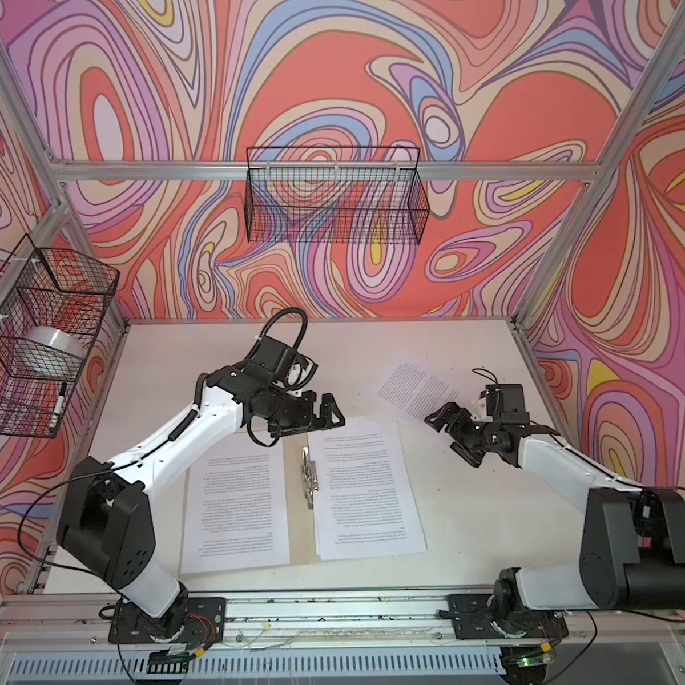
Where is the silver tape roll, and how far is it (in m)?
(47, 351), 0.711 m
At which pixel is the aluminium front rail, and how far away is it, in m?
(460, 639), 0.732 m
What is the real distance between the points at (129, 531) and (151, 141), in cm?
80.3
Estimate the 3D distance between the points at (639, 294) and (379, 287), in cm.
58.8
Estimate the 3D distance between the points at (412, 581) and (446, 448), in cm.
30.5
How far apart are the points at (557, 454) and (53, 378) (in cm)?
83.7
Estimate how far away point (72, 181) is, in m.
0.938
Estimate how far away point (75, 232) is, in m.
1.014
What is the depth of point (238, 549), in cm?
82.7
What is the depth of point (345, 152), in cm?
92.4
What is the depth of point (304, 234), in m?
1.080
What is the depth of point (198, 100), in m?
0.839
